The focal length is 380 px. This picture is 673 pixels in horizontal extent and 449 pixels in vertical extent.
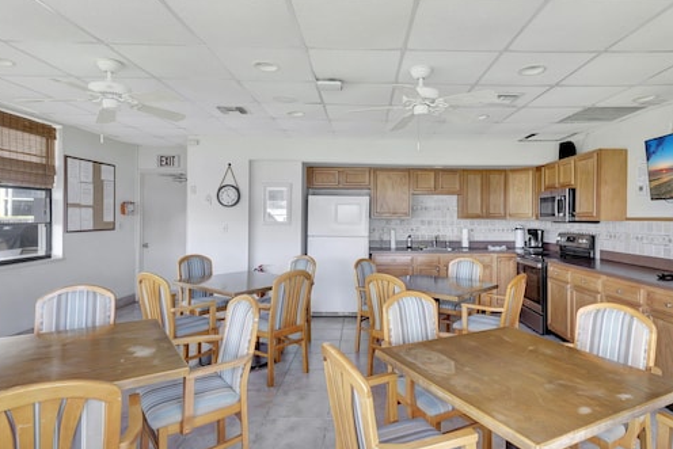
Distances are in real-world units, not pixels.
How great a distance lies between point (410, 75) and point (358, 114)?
125 cm

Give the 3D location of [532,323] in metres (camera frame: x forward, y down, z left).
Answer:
(4.59, 1.25, -2.49)

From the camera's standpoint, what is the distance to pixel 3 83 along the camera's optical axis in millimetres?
3470

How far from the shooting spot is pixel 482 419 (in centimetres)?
128

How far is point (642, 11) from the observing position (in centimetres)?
187

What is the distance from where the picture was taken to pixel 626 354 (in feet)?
6.07

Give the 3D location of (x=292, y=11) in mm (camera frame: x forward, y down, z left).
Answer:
(2058, -1154, 228)

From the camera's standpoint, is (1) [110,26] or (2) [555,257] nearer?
(1) [110,26]

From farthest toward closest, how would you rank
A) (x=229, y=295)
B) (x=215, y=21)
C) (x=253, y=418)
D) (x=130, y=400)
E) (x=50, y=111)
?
(x=50, y=111)
(x=229, y=295)
(x=253, y=418)
(x=215, y=21)
(x=130, y=400)

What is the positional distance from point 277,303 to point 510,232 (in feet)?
14.3

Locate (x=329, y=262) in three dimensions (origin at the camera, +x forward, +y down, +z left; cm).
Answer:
(538, 53, 8)

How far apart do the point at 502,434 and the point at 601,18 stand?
2192mm

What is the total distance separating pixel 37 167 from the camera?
463 cm

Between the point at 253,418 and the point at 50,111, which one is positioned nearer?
the point at 253,418

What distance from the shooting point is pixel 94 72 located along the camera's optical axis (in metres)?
3.11

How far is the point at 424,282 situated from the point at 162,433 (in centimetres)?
255

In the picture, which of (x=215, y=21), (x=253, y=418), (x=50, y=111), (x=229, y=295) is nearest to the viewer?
(x=215, y=21)

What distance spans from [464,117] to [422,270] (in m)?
2.73

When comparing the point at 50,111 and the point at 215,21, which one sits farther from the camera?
the point at 50,111

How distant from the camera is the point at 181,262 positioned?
4.42m

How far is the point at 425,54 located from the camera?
2524 mm

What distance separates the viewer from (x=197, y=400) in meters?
2.02

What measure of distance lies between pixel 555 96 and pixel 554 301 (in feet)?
7.56
